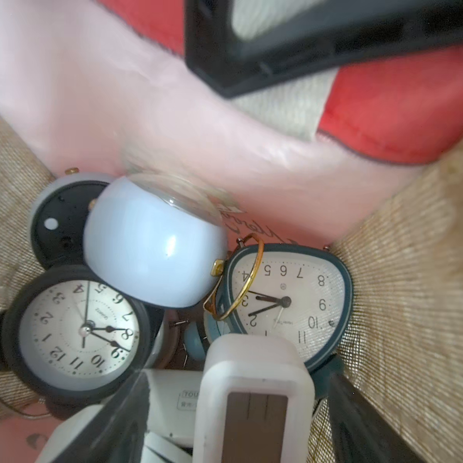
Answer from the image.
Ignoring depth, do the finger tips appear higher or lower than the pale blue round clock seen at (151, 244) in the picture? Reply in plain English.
In the picture, the finger tips appear lower than the pale blue round clock seen at (151, 244).
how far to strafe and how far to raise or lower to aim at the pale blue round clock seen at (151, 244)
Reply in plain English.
Needs 5.0 centimetres left and 2.1 centimetres up to point at the pale blue round clock seen at (151, 244).
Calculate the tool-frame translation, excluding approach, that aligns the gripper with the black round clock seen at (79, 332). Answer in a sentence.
Aligning the claw with the black round clock seen at (79, 332) in gripper coordinates takes 10.3 centimetres left and 3.6 centimetres down.
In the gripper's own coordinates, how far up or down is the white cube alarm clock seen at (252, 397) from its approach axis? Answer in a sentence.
The up/down move of the end effector in its own frame that lines it up with the white cube alarm clock seen at (252, 397) is 2.5 centimetres down.
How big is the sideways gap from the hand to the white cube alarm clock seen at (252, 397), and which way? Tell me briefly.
Best guess: 0.3 centimetres right.
